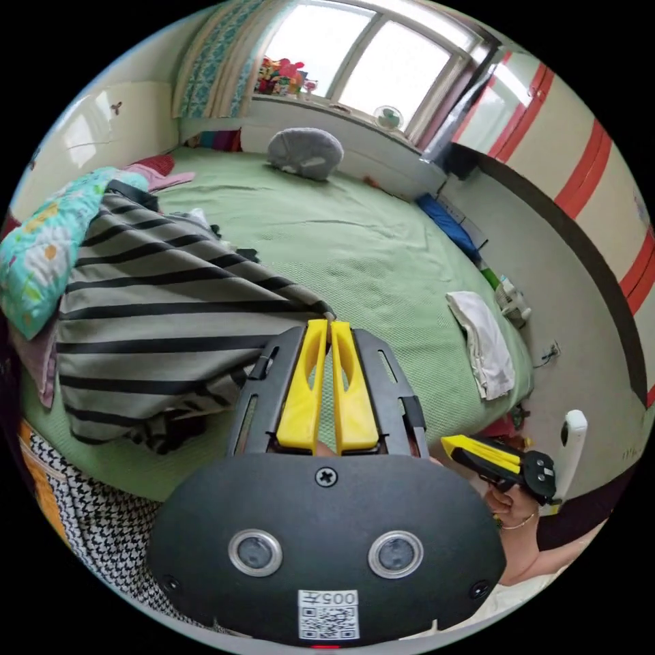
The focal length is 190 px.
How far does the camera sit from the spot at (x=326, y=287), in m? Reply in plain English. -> In this image, the depth of the spot at (x=326, y=287) is roughly 0.427 meters.
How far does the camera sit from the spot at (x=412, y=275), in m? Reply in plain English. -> In this image, the depth of the spot at (x=412, y=275) is roughly 0.601 meters.
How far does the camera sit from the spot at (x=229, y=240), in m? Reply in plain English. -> In this image, the depth of the spot at (x=229, y=240) is roughly 0.408 meters.
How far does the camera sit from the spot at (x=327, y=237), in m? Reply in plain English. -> In this image, the depth of the spot at (x=327, y=237) is roughly 0.546 meters.
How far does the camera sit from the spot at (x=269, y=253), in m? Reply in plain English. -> In this image, the depth of the spot at (x=269, y=253) is roughly 0.420 meters.
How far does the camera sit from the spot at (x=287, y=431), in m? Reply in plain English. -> In this image, the depth of the spot at (x=287, y=431) is roughly 0.065 meters.
